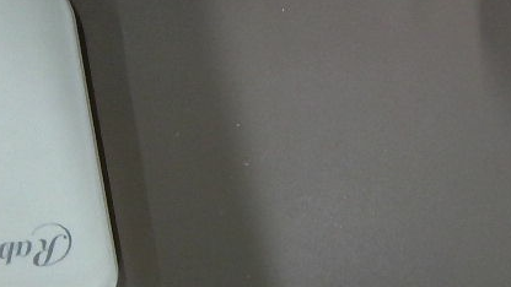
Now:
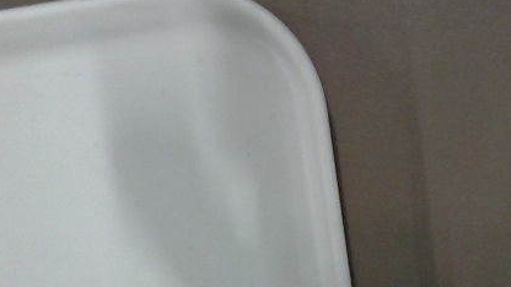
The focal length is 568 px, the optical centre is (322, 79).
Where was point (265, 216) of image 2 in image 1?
[53, 71]
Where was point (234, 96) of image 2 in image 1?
[38, 16]
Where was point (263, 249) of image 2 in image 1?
[53, 86]
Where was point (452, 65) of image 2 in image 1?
[135, 4]
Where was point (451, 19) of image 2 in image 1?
out of view
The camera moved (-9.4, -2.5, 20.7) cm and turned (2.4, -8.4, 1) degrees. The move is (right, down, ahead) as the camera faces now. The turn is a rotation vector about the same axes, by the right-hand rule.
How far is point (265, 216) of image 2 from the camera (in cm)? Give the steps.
Same point in image 1: (53, 71)
Lens distortion: small
With the camera's turn undone = (53, 71) rotated by (-2.4, 8.4, -1) degrees = (149, 98)
Shift in y = 98 - 216 = -118 px
Pixels from centre = 98 - 79 = 19 px
Depth = (focal length * move down - pixels from centre * move ahead) / shift = (568 * (-2.5) - 19 * 20.7) / (-118) = (-1420 - 393.3) / (-118) = -1813.3 / (-118) = 15.4 cm
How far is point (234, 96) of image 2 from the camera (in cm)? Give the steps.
Same point in image 1: (38, 16)
Lens distortion: small
With the camera's turn undone = (38, 16) rotated by (-2.4, 8.4, -1) degrees = (136, 47)
Shift in x = 136 - 234 = -98 px
Pixels from centre = 136 - 322 = -186 px
Depth = (focal length * move right - pixels from centre * move ahead) / shift = (568 * (-9.4) - (-186) * 20.7) / (-98) = (-5339.2 - (-3850.2)) / (-98) = -1489 / (-98) = 15.2 cm
